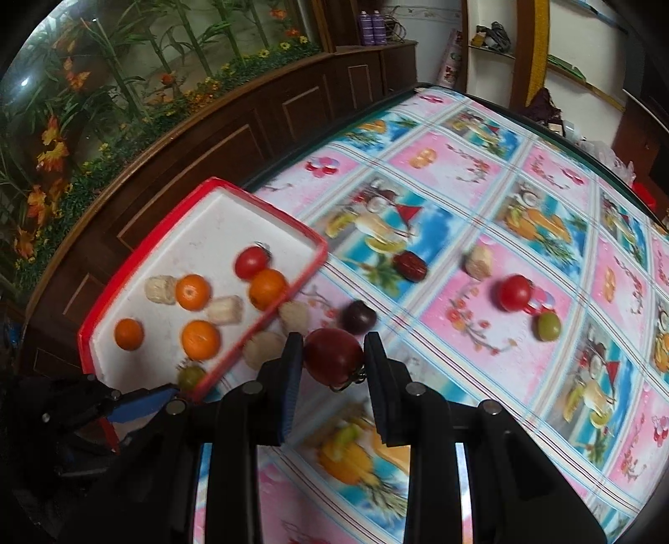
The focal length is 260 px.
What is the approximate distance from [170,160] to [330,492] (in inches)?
37.77

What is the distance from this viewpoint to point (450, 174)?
0.901 feet

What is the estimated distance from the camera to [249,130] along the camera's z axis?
867 mm

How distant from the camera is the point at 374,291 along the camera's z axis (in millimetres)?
216

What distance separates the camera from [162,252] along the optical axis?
27.4 cm

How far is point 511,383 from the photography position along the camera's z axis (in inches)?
5.98

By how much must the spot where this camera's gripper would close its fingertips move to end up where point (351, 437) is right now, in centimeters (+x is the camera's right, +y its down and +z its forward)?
(1.3, 7.9, 2.9)

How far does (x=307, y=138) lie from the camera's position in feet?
1.189

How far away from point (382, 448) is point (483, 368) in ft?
0.316

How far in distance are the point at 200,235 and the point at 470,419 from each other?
30.6 centimetres

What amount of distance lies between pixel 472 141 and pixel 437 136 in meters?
0.058

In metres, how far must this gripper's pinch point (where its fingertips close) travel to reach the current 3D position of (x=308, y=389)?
0.076

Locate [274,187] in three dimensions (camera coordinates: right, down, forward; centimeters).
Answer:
(-7.0, -11.0, 30.0)

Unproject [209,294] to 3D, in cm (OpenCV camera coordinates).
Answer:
(-11.4, 1.8, 22.0)

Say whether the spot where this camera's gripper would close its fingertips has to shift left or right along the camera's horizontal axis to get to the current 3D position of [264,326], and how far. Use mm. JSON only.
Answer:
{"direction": "left", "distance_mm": 54}

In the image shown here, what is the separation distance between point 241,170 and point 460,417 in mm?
1085

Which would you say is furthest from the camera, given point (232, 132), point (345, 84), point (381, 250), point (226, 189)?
point (345, 84)

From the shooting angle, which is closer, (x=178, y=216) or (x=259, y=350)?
(x=259, y=350)

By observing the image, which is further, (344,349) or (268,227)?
(268,227)

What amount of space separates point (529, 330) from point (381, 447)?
154 mm

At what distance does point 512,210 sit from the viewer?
9.20 inches

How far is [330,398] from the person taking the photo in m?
0.176

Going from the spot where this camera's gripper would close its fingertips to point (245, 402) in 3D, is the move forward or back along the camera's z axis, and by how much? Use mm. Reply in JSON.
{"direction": "back", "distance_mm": 62}

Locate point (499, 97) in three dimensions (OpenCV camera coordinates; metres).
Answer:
(0.881, -0.936, 0.883)

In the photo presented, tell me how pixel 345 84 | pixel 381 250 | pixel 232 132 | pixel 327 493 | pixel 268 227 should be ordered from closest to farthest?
1. pixel 327 493
2. pixel 381 250
3. pixel 268 227
4. pixel 232 132
5. pixel 345 84

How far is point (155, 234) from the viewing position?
259mm

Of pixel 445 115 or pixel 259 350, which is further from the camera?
pixel 445 115
